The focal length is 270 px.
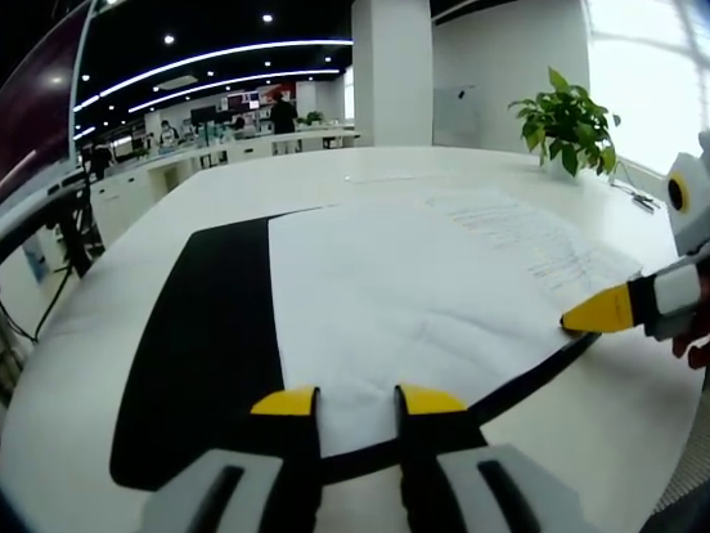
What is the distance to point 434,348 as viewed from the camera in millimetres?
141

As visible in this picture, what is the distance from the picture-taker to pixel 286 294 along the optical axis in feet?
0.64

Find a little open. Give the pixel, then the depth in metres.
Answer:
[358, 402], 0.117 metres

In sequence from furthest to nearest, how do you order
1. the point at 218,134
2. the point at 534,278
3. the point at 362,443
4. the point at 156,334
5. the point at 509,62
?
1. the point at 218,134
2. the point at 509,62
3. the point at 534,278
4. the point at 156,334
5. the point at 362,443

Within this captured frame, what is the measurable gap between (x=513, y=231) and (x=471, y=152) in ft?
2.99

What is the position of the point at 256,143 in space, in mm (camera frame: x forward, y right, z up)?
(2018, -834, 1036)

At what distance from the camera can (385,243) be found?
0.25 metres

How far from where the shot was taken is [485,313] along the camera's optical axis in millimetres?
158

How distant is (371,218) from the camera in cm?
30.5

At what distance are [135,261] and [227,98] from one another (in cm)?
509.1

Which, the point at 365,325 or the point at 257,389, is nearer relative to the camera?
the point at 257,389

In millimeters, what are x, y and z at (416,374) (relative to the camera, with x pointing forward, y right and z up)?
(128, 31, -55)

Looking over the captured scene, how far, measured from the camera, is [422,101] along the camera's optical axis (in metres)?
2.56

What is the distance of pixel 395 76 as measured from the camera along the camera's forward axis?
7.602 ft

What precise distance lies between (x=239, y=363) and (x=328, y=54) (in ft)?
23.17

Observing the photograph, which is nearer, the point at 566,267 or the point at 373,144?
the point at 566,267

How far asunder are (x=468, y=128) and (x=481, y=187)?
3113 mm

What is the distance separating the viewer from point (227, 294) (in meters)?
0.20
